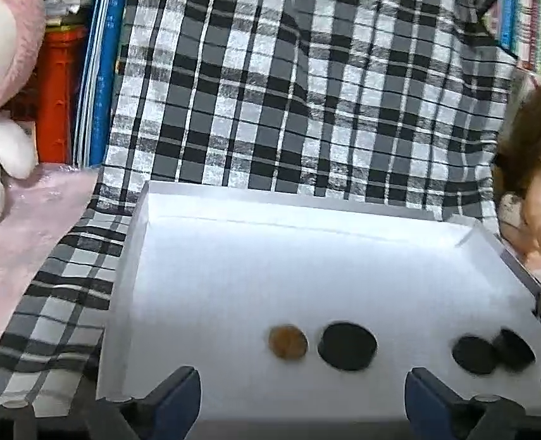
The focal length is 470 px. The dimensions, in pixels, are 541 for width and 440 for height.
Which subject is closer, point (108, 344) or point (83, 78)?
point (108, 344)

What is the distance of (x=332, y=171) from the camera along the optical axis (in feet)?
1.430

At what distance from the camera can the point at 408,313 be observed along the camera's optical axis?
0.322 meters

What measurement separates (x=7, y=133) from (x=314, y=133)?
27.5 centimetres

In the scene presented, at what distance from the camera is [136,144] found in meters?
0.393

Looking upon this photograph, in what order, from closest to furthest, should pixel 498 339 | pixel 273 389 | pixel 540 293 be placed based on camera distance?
pixel 273 389 < pixel 498 339 < pixel 540 293

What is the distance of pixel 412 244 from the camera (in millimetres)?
415

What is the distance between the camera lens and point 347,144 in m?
0.445

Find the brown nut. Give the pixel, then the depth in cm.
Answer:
(287, 343), 25.9 cm

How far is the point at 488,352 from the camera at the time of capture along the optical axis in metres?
0.287

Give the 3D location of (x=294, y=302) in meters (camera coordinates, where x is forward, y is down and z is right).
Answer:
(0.313, 0.055, 0.016)

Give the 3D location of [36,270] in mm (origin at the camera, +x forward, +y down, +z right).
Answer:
(297, 31, -162)

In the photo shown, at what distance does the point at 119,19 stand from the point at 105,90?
0.071 metres

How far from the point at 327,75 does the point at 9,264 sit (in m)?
0.320

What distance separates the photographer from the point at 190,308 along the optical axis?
288mm

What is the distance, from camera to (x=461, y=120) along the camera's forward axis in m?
0.463

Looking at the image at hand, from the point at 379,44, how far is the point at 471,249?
0.719 feet

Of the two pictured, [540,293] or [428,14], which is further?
[428,14]
